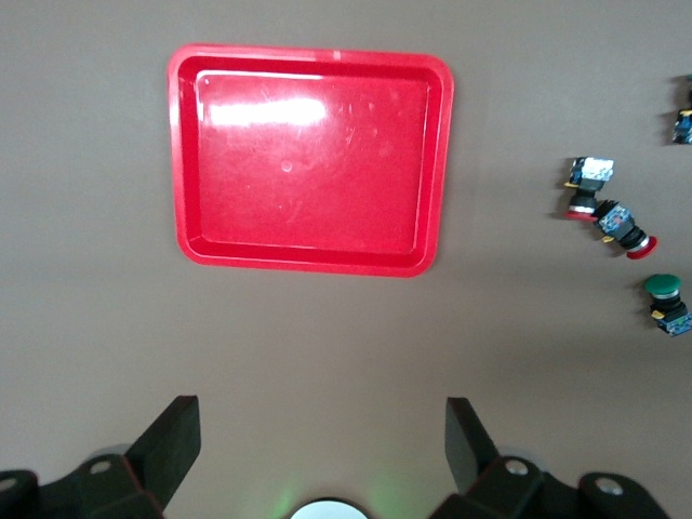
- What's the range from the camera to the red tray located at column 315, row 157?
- 53.2 cm
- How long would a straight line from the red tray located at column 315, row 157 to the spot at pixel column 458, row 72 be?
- 20.1 cm
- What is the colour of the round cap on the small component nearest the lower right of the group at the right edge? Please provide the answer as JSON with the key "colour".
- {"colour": "green"}
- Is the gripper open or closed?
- The gripper is open.
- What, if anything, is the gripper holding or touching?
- The gripper does not appear to be holding or touching anything.
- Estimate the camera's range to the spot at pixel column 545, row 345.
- 59.7 cm
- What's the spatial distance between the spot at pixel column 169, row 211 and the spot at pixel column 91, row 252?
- 13.1 cm
